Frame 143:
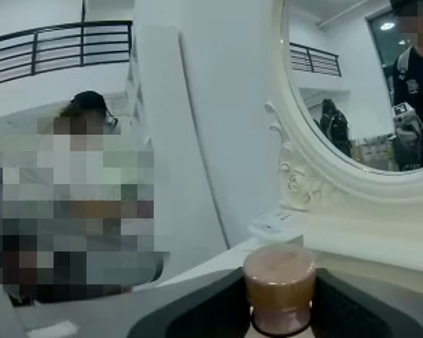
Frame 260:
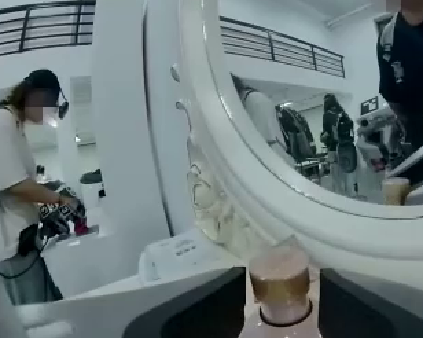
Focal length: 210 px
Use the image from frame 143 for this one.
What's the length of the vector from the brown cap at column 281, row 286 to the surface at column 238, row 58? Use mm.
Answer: 752 mm or so.
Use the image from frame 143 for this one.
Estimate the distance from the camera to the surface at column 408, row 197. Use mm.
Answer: Around 245 mm.
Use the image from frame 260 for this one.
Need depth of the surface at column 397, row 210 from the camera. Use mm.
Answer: I'd say 104 mm.
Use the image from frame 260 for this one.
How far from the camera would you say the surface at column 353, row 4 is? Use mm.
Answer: 3089 mm, roughly.
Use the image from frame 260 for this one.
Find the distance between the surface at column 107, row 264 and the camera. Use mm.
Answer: 943 mm or so.
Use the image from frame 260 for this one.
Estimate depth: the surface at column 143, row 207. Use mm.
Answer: The camera is 1011 mm from the surface at column 143, row 207.
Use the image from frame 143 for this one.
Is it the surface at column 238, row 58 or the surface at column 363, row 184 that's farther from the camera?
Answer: The surface at column 238, row 58.
